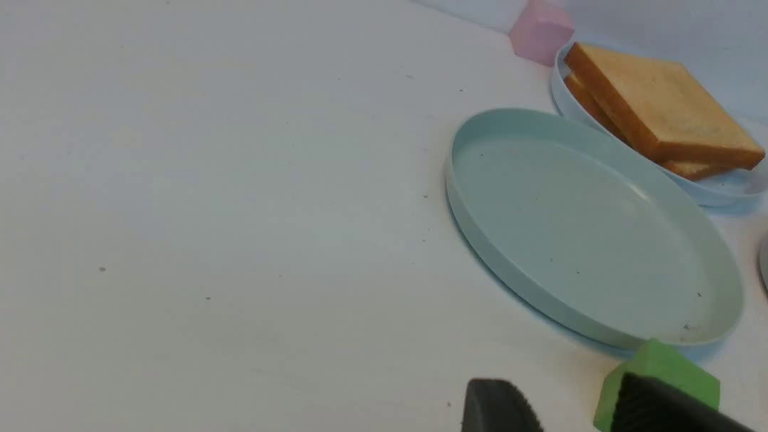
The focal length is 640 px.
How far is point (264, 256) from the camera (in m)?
0.283
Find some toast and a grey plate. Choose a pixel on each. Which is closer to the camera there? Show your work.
Toast: at (676, 126), depth ≈ 45.0 cm
Grey plate: at (587, 230), depth ≈ 37.7 cm
Depths: 37.7 < 45.0
Closer to the camera: grey plate
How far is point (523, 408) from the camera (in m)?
0.103
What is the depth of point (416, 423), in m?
0.249
